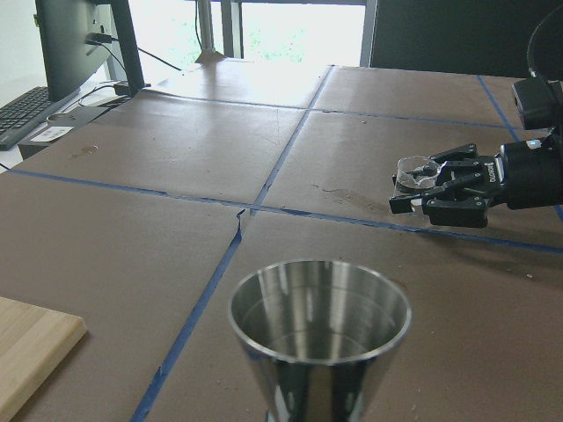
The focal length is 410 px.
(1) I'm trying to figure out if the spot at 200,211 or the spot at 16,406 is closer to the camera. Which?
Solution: The spot at 16,406.
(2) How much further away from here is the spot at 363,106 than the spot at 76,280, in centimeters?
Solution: 46.6 cm.
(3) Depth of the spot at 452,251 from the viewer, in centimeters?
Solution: 47.2 cm.
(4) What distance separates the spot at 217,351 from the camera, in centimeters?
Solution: 35.5 cm.
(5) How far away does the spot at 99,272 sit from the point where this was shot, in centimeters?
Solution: 43.7 cm.
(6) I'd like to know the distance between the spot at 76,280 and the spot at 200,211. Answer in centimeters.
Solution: 17.2 cm.
